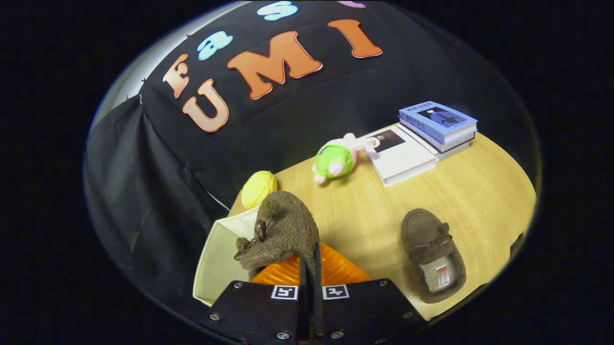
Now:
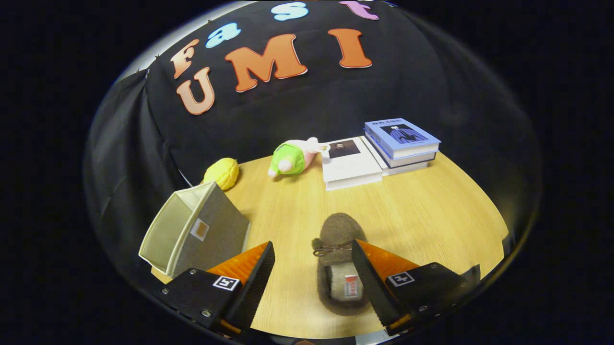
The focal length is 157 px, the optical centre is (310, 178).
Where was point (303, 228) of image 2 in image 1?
[375, 231]
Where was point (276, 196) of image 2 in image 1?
[331, 203]
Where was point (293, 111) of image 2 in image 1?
[319, 110]
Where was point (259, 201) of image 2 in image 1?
[313, 211]
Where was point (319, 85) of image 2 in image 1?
[338, 79]
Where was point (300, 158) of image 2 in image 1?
[348, 157]
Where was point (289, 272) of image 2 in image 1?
hidden
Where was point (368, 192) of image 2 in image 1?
[427, 181]
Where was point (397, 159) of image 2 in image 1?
[448, 143]
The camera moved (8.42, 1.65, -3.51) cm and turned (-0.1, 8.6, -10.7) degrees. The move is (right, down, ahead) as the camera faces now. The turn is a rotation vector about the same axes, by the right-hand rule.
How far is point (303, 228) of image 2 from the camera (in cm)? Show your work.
In image 1: (375, 231)
Lens distortion: too large to triangulate
Depth ~ 34.2 cm
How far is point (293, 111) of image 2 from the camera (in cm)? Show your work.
In image 1: (319, 110)
Lens distortion: too large to triangulate
Depth ~ 67.2 cm
